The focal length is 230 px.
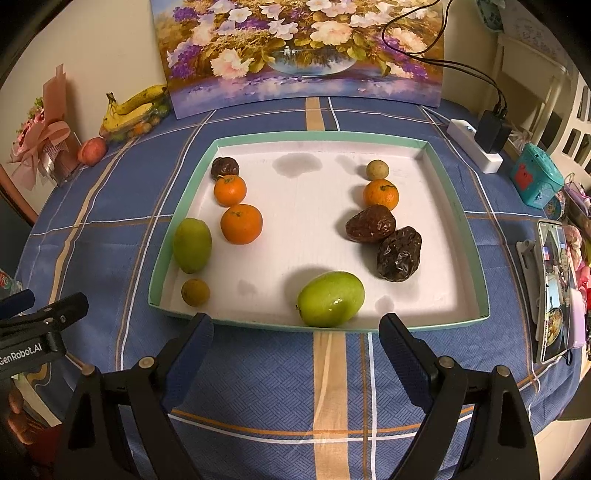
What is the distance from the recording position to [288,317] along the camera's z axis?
0.584 ft

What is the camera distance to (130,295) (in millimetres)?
199

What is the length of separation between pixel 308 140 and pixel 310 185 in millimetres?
71

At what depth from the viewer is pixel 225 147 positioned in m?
0.275

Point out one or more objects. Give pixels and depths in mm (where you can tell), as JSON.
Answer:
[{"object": "green mango", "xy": [331, 298], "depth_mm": 148}, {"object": "dark date", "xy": [224, 167], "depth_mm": 234}, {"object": "small brown fruit", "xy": [195, 292], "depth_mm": 176}, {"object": "small tan fruit", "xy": [377, 170], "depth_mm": 226}, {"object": "flower painting", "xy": [303, 52]}, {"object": "power strip", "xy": [477, 148], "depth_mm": 245}]

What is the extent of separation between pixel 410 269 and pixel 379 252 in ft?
0.096

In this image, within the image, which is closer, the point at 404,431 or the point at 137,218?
the point at 404,431

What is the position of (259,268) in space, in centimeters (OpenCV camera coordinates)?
(-3.2, 1.4, 20.1)

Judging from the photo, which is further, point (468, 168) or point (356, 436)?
point (468, 168)

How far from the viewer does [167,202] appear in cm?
26.1

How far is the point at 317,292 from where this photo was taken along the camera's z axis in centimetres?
15.0

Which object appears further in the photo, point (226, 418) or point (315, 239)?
point (315, 239)

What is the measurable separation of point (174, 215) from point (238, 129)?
0.663 ft

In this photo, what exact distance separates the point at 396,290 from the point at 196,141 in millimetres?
363

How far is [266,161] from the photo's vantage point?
273 millimetres

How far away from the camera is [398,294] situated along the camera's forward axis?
6.99 inches

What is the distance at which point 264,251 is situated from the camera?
0.209 m

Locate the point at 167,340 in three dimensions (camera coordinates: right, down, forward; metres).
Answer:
(-0.117, 0.080, 0.173)
